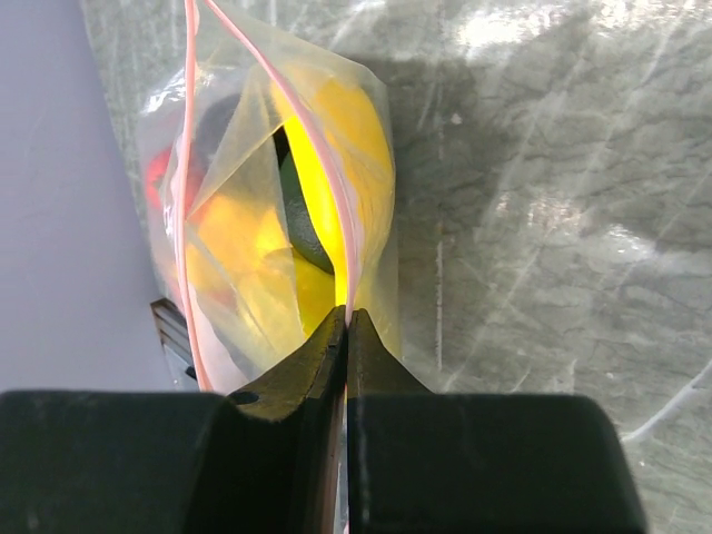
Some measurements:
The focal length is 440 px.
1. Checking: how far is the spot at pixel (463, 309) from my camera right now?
0.243 meters.
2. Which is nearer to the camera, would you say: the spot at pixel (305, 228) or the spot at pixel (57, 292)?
The spot at pixel (305, 228).
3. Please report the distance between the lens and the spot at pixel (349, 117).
0.172 meters.
